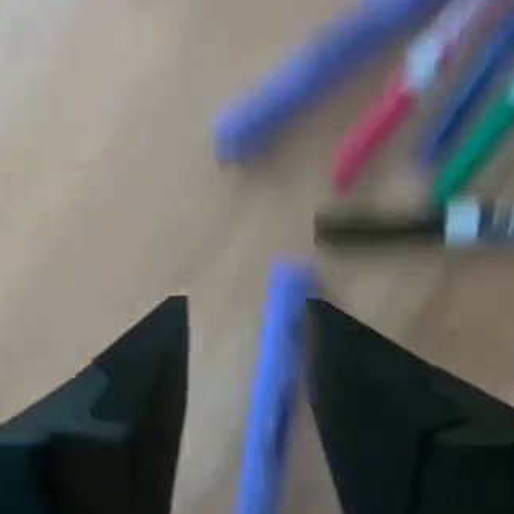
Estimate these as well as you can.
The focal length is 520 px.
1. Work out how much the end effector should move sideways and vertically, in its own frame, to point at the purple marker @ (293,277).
2.4 cm right, then 3.0 cm down.
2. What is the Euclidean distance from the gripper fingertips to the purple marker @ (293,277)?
9.8 cm.
